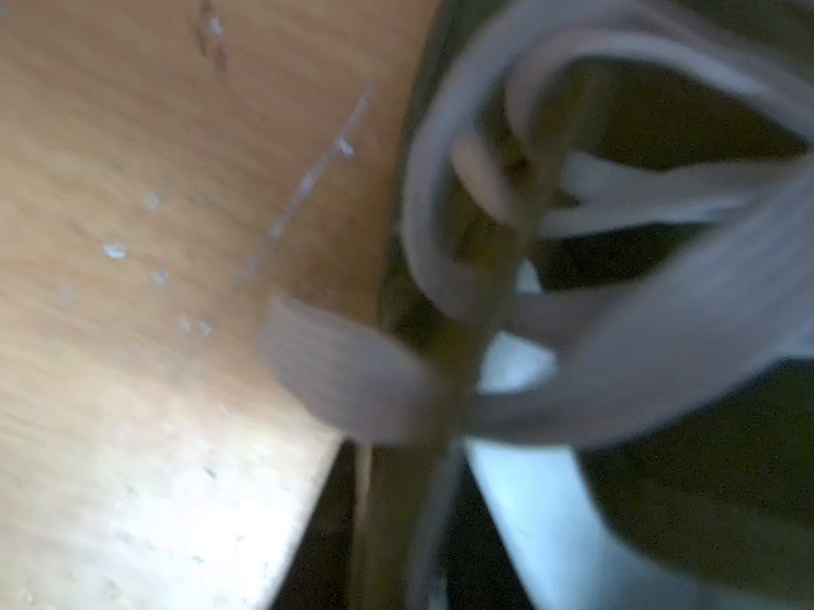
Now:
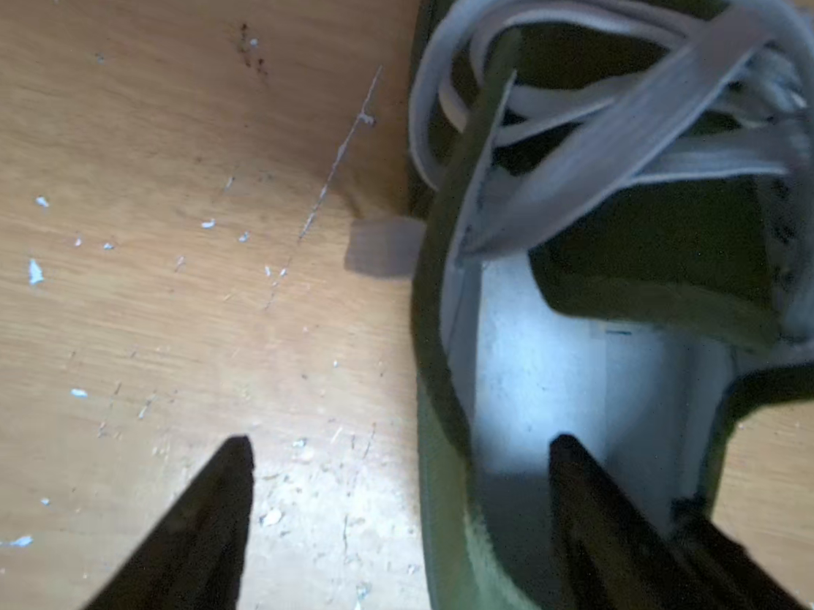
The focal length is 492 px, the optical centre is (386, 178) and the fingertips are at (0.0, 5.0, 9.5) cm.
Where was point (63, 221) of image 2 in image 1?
out of view
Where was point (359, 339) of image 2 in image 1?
[293, 432]
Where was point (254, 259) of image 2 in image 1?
[169, 307]
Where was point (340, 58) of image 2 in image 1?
[323, 66]
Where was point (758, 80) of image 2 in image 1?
out of view
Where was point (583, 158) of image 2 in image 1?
[703, 301]
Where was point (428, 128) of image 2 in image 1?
[435, 196]
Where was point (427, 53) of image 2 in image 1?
[447, 80]
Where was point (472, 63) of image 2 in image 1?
[508, 102]
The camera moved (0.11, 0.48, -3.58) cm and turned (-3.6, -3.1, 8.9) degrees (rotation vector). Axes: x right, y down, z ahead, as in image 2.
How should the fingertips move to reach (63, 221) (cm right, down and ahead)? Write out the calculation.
Same point in image 1: out of view, so can't triangulate
Depth ≈ 15.3 cm
Right of the camera = (x - centre x) · depth / focal length = (63 - 386) · 15.3 / 492 = -10.0 cm
Down from the camera = (y - centre y) · depth / focal length = (221 - 178) · 15.3 / 492 = 1.3 cm
From the fingertips = (right, down, depth) - fingertips = (-10.0, 1.3, 15.3) - (0.0, 5.0, 9.5) = (-10.0, -3.7, 5.8) cm
If I closed now, would that point be between the fingertips? no
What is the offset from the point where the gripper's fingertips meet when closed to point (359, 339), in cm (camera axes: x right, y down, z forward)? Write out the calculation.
Same point in image 1: (293, 432)
Lens distortion: small
Corrected for the turn = (293, 432) rotated by (3.6, 3.1, -8.9) degrees = (359, 401)
Disparity in y = 401 - 339 = 62 px
Pixels from centre = 401 - 178 = 223 px
Depth = (focal length · move down - pixels from centre · move ahead) / disparity = (492 · 0.48 - 223 · (-3.58)) / 62 = (236.16 - (-798.34)) / 62 = 1034.5 / 62 = 16.7 cm
Right of the camera ≈ -0.9 cm
Down from the camera ≈ 5.1 cm
From the fingertips = (right, down, depth) - fingertips = (-0.9, 5.1, 16.7) - (0.0, 5.0, 9.5) = (-0.9, 0.1, 7.2) cm
If I closed now, would that point be between the fingertips? no
